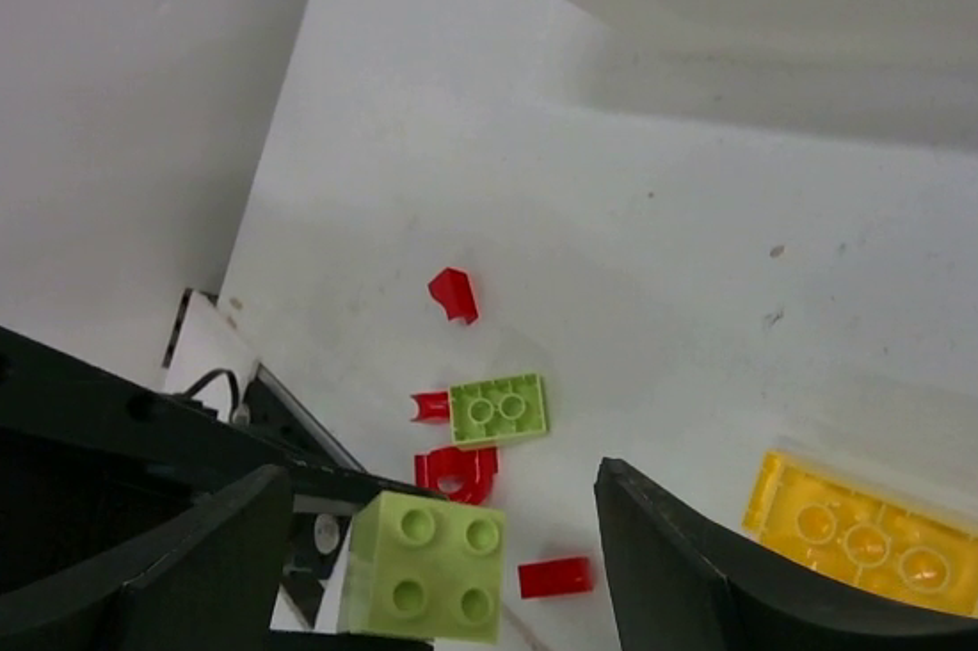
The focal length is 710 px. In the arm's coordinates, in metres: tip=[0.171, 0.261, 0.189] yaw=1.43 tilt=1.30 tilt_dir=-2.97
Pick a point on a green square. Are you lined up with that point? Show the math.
Green square: pixel (425, 557)
Going straight down, the gripper lands at: (753, 516)
Error right in the image ≈ -0.021 m
Error up in the image ≈ -0.015 m
Image right, in the arm's axes = (cos(yaw), sin(yaw)) = (cos(1.43), sin(1.43)) = (0.140, 0.990)
Image up, in the arm's axes = (-sin(yaw), cos(yaw)) = (-0.990, 0.140)
Move = error right · image right + error up · image up = -0.021 · (0.140, 0.990) + (-0.015) · (-0.990, 0.140) = (0.012, -0.023) m
Target = tip + move = (0.171, 0.261) + (0.012, -0.023) = (0.183, 0.238) m
Length of the move = √(0.012² + (-0.023)²) = 0.026 m
Lined up (within 0.02 m)? 0.026 ≥ 0.02, so no
